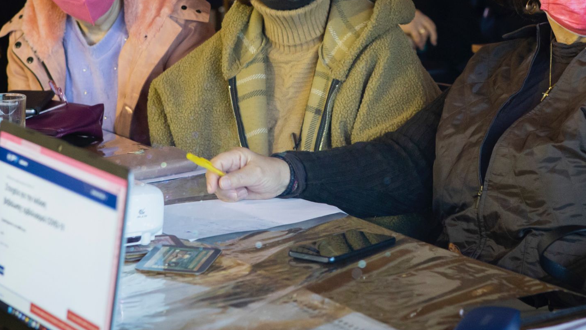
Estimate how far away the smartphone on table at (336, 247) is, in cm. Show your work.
Opposite edges: (298, 259), (387, 234)
Actual size ≈ 12.6 cm
Size in the image = √((387 - 298)² + (259 - 234)²) = 92 px
Focal length ≈ 1020 px
Depth = focal length · actual size / size in the image = 1020 · 12.6 / 92 = 139.7 cm
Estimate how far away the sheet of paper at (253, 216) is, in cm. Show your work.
Opposite edges: (163, 230), (337, 207)
Actual size ≈ 27.1 cm
Size in the image = √((337 - 163)² + (230 - 207)²) = 176 px
Depth = focal length · actual size / size in the image = 1020 · 27.1 / 176 = 157.1 cm
